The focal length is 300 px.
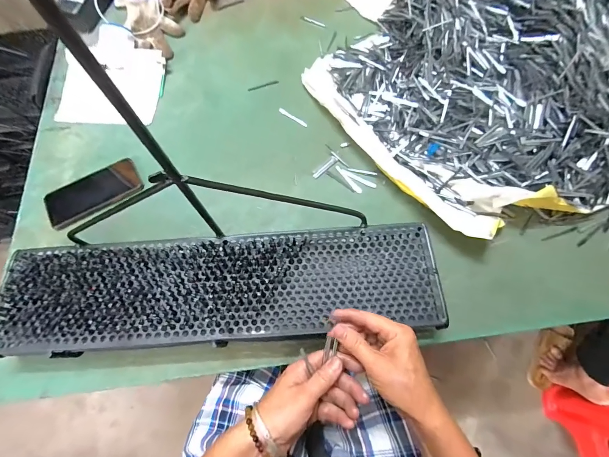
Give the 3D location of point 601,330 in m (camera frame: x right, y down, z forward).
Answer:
(0.786, 0.269, 0.782)

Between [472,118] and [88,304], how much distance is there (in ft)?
2.222

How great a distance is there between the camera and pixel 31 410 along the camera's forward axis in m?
0.892

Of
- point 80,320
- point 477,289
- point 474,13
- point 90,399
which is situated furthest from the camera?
point 90,399

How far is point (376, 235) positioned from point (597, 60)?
20.95 inches

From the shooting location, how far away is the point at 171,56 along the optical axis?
0.663m

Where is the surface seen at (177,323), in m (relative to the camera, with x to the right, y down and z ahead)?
(-0.167, 0.126, 0.390)

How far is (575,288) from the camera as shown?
465 mm

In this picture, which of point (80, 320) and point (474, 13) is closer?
point (80, 320)

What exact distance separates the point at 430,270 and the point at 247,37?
64.0 centimetres

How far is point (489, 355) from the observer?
3.292ft

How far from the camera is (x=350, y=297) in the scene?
15.84 inches

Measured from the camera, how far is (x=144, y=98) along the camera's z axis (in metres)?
0.613

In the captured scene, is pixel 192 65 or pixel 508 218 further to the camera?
pixel 192 65

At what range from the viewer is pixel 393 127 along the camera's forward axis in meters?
0.558

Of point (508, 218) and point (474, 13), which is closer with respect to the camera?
point (508, 218)

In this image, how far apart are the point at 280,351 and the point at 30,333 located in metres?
0.332

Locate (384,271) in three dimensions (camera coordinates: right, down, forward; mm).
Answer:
(112, 61, 414)

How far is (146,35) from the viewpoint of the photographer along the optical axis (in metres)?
0.676

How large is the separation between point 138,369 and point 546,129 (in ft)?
2.514

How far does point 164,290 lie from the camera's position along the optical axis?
402 mm

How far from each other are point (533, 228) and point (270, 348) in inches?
18.91

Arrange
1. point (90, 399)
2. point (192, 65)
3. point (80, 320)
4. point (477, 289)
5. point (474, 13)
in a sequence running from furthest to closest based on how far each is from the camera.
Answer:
point (90, 399)
point (192, 65)
point (474, 13)
point (477, 289)
point (80, 320)
